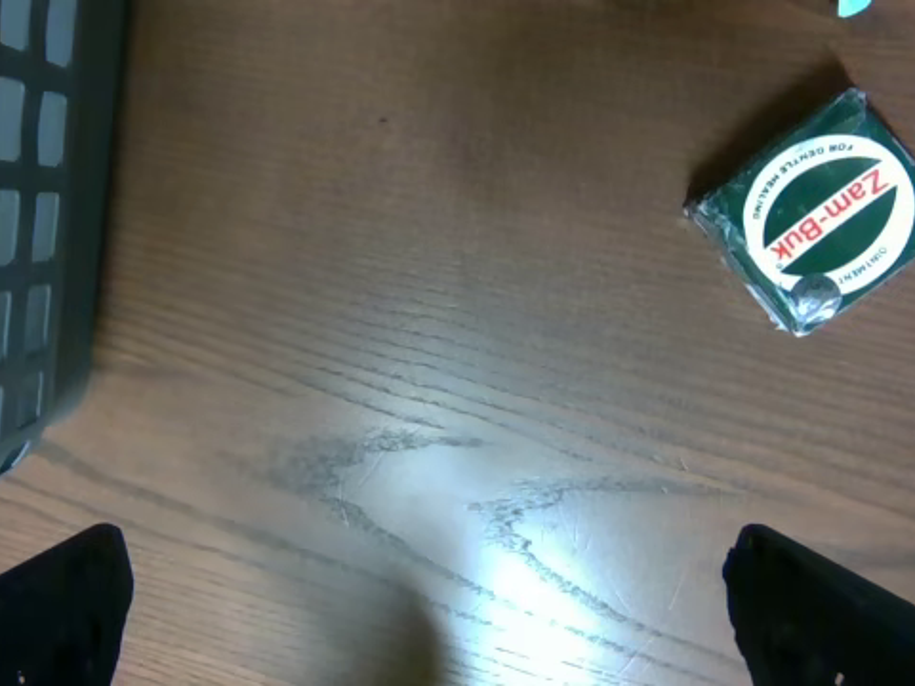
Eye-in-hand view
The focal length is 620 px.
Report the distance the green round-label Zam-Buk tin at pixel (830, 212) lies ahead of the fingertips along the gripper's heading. Along the gripper's pointing direction, the green round-label Zam-Buk tin lies ahead of the fingertips by 14.2 cm.
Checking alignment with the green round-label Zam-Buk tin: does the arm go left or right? Relative to the end effector, the green round-label Zam-Buk tin falls on the right.
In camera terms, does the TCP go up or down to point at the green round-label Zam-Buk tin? In the camera picture, the jaws need to travel toward the green round-label Zam-Buk tin by going up.
